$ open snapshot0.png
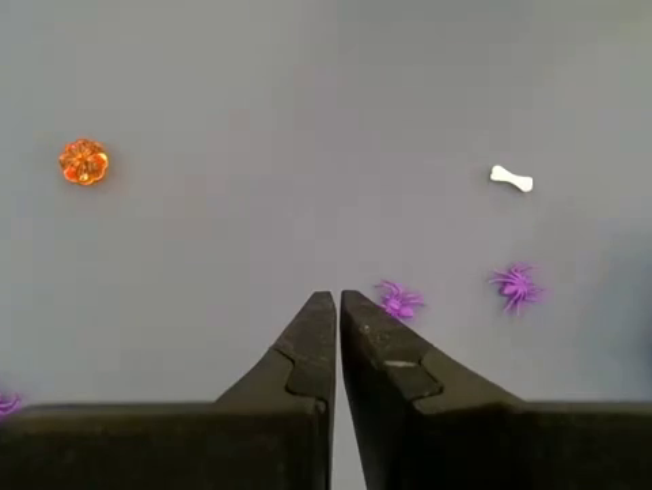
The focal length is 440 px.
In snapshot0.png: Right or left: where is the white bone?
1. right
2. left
1.

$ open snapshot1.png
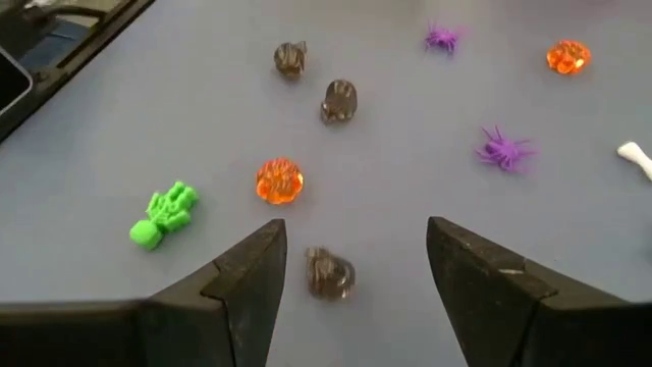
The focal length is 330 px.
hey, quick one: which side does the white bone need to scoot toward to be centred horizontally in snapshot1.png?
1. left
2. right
1.

